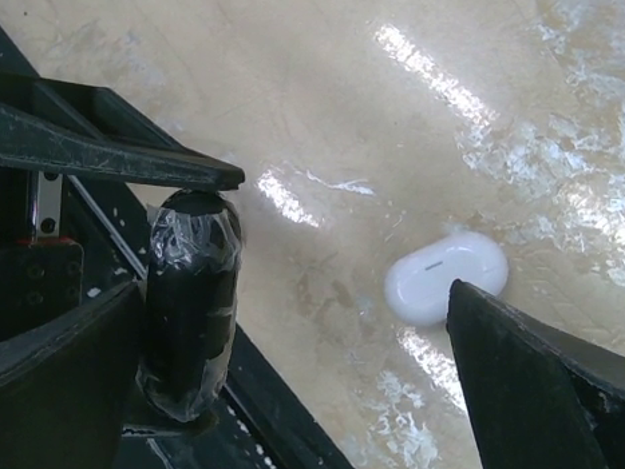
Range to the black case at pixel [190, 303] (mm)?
129 mm
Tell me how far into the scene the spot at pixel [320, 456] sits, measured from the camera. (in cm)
32.2 cm
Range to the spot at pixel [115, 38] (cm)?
40.5 cm
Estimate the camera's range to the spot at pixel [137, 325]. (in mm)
135 mm
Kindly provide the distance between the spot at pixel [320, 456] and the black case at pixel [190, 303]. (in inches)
9.0 in
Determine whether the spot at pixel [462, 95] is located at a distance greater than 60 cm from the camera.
no
